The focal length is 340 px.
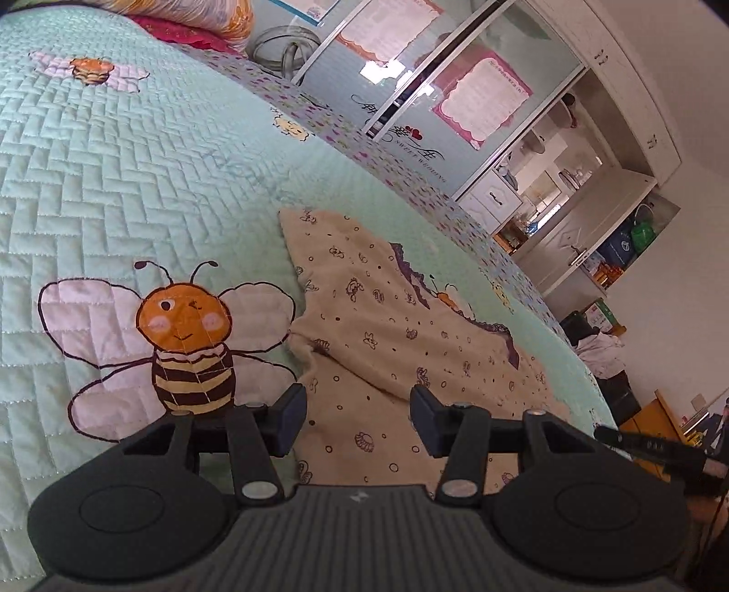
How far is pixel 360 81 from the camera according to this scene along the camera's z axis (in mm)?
1834

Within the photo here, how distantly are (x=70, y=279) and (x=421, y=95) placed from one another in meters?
2.283

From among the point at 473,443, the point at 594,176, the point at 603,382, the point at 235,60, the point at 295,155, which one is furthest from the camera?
the point at 594,176

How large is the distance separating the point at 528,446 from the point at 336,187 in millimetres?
443

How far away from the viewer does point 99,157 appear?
0.563ft

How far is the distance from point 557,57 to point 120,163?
2.652m

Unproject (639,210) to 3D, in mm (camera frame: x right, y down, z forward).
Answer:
(2406, -848, 2060)

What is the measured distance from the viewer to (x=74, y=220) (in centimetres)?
13.3

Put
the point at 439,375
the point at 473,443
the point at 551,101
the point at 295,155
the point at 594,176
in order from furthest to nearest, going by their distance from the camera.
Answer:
the point at 594,176 > the point at 551,101 > the point at 295,155 > the point at 439,375 > the point at 473,443

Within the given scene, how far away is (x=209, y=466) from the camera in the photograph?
0.112 m

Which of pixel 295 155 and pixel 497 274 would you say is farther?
pixel 497 274

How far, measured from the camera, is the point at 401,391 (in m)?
0.218

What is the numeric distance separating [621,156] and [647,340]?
5.955 feet

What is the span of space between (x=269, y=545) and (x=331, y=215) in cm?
30.8

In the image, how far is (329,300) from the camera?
0.734 ft

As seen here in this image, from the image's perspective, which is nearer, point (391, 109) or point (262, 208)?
point (262, 208)

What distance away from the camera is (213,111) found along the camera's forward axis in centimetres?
37.0

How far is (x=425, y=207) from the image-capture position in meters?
0.888

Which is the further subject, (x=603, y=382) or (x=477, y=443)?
(x=603, y=382)

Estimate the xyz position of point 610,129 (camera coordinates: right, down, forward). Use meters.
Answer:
(2.206, -1.579, 2.032)

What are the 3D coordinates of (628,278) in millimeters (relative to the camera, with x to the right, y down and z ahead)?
(2149, -241, 2063)

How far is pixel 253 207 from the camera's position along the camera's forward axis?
0.273 meters

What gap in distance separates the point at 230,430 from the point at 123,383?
6.4 centimetres
